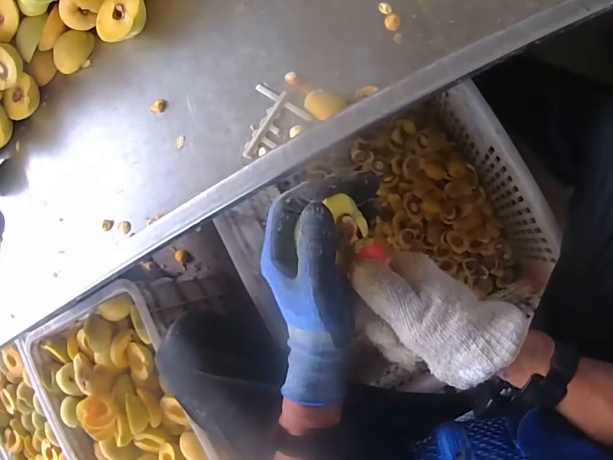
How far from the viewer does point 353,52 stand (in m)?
0.366

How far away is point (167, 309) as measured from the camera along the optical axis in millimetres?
633

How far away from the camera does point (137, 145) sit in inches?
16.96

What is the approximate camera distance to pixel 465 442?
0.955ft

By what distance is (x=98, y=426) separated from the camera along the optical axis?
1.932ft

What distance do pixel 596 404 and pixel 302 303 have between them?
0.254 m

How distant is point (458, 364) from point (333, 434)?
0.198 m

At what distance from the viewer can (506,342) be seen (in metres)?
0.267

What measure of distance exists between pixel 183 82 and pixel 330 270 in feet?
0.881

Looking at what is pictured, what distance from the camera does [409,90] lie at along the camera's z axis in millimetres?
304

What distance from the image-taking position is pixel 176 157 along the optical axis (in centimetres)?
42.0

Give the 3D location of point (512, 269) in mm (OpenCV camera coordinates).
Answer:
(358, 70, 676)

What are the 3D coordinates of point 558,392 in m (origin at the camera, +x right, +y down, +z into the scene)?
(0.196, 0.128, 0.271)

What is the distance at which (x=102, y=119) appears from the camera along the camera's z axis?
0.446m

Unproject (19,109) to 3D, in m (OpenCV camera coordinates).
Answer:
(-0.396, -0.163, 0.469)
